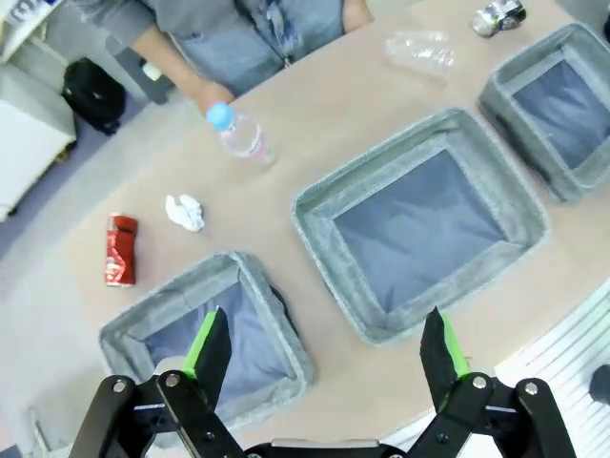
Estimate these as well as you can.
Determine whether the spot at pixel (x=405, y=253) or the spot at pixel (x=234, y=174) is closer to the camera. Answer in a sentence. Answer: The spot at pixel (x=405, y=253) is the nearer one.
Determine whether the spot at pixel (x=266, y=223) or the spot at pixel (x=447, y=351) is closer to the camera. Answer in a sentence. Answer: The spot at pixel (x=447, y=351) is the nearer one.
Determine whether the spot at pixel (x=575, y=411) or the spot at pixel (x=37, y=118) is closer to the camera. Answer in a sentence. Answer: The spot at pixel (x=575, y=411) is the nearer one.
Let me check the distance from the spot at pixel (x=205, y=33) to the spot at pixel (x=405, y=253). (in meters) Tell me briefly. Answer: Best guess: 0.517 metres.
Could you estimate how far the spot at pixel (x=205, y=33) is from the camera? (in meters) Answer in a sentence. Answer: It's about 0.545 metres away.
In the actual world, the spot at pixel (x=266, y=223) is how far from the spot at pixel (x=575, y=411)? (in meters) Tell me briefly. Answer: About 0.746 metres.
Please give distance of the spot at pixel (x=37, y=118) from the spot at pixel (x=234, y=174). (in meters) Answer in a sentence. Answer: They're about 1.773 metres apart.
